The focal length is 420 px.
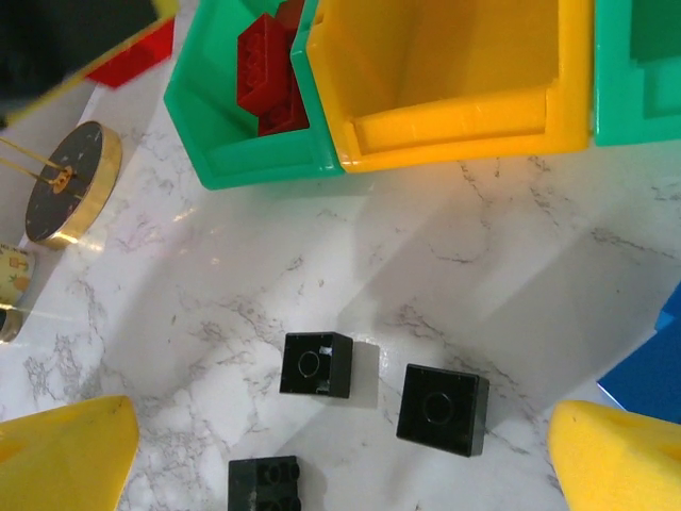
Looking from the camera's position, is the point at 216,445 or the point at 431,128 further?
the point at 216,445

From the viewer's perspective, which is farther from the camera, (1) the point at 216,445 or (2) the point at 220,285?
(2) the point at 220,285

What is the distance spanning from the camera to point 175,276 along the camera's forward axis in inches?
13.16

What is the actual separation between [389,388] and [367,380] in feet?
0.043

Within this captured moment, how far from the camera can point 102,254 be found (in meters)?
0.408

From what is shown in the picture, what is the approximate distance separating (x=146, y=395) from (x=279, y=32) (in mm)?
279

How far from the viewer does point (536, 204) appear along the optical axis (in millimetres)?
201

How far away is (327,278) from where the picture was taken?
254mm

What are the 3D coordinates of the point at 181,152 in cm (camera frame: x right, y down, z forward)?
(-14.9, -10.0, 39.2)

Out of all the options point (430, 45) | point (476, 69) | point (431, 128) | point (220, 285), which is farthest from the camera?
point (220, 285)

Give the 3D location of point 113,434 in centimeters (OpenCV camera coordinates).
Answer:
(-4.7, 3.6, 8.5)

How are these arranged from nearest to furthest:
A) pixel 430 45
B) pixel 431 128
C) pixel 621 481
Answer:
1. pixel 621 481
2. pixel 431 128
3. pixel 430 45

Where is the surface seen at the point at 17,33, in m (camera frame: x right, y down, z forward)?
(-0.082, -0.058, 0.106)

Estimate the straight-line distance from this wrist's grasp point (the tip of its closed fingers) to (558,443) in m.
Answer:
0.047

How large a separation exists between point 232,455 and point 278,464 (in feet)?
0.177

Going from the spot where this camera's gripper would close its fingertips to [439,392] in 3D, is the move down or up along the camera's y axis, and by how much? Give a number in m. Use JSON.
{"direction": "down", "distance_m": 0.020}

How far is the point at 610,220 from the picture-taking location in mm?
182

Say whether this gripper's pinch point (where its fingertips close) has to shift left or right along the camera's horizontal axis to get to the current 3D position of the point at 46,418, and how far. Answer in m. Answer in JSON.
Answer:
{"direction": "left", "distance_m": 0.056}

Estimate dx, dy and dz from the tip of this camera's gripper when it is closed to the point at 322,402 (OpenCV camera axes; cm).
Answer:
(-1.0, 4.2, 13.4)

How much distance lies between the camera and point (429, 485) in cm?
18.5

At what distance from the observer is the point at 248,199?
317mm

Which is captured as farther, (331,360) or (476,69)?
(476,69)

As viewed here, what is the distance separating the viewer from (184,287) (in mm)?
324

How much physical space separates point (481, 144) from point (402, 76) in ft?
0.336

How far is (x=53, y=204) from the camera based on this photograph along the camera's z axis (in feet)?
1.516

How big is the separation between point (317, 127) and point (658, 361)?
0.179 meters

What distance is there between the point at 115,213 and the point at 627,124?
42.9 centimetres
